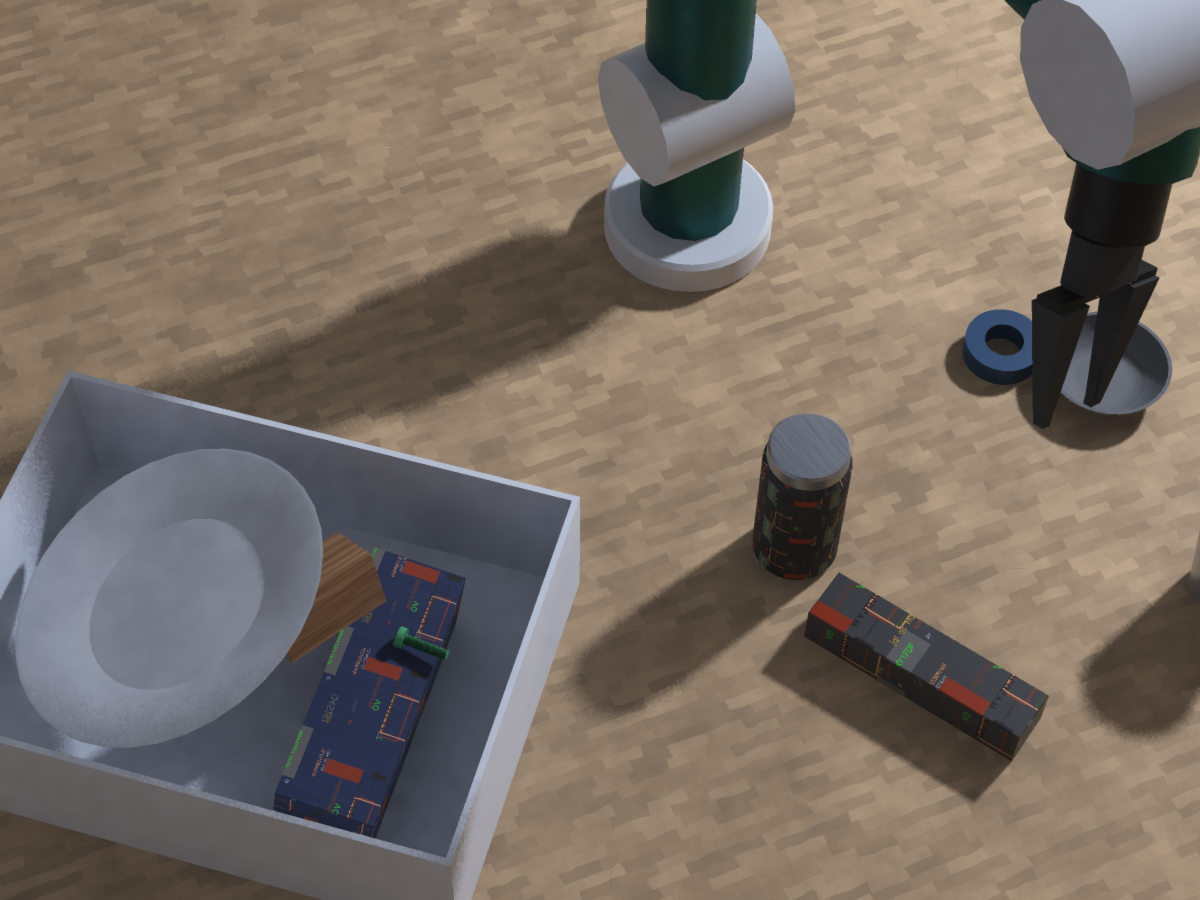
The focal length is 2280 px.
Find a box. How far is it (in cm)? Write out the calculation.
Location: (370, 701)
Edge pixels: (322, 676), (421, 713)
Span in the image = √((421 - 322)² + (713 - 676)²) = 106 px
Real span ≈ 7.5 cm
Depth = focal length · real span / span in the image = 2280 · 7.5 / 106 = 161.3 cm
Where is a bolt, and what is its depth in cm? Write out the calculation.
Location: (418, 644)
Edge pixels: (396, 635), (447, 656)
Span in the image = √((447 - 396)² + (656 - 635)²) = 55 px
Real span ≈ 3.9 cm
Depth = focal length · real span / span in the image = 2280 · 3.9 / 55 = 161.7 cm
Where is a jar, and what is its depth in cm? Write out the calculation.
Location: (802, 496)
Edge pixels: (758, 488), (845, 504)
Span in the image = √((845 - 758)² + (504 - 488)²) = 88 px
Real span ≈ 6.4 cm
Depth = focal length · real span / span in the image = 2280 · 6.4 / 88 = 165.8 cm
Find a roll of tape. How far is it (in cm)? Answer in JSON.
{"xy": [992, 361], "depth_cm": 184.9}
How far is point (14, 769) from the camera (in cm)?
156.6
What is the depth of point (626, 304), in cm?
190.3
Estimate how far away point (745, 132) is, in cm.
178.9
